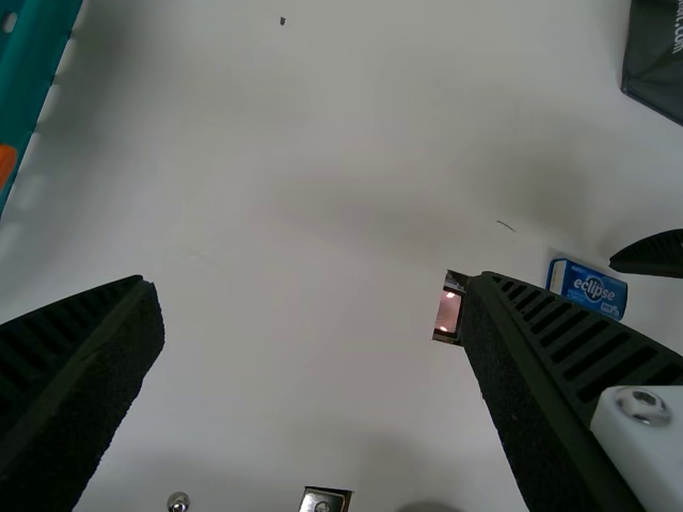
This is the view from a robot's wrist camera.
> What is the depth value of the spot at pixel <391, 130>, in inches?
13.6
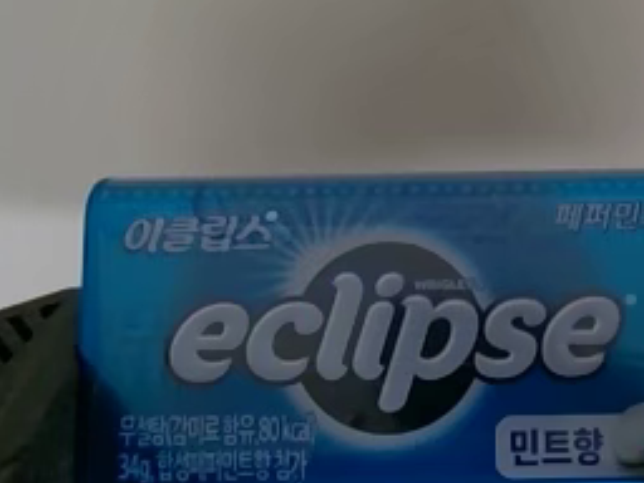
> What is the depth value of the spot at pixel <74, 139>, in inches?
6.4
